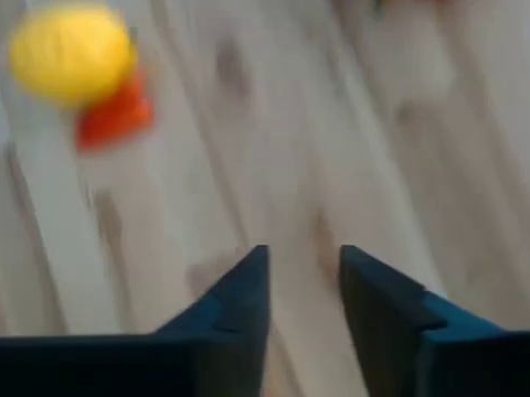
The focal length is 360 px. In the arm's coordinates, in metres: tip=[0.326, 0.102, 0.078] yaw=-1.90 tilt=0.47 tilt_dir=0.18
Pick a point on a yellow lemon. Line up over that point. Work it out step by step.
Yellow lemon: pixel (73, 53)
Where the gripper would land: (335, 241)
Gap right in the picture ≈ -0.128 m
Gap up in the picture ≈ 0.097 m
Picture right, in the arm's axes = (cos(yaw), sin(yaw)) = (cos(-1.90), sin(-1.90)) = (-0.323, -0.946)
Picture up, in the arm's axes = (-sin(yaw), cos(yaw)) = (0.946, -0.323)
Move = gap right · picture right + gap up · picture up = -0.128 · (-0.323, -0.946) + 0.097 · (0.946, -0.323) = (0.133, 0.090) m
Goal = tip + move = (0.326, 0.102) + (0.133, 0.090) = (0.459, 0.192) m
Distance to move = √(0.133² + 0.090²) = 0.161 m
Lined up before the move (within 0.02 m)? 0.161 ≥ 0.02, so no
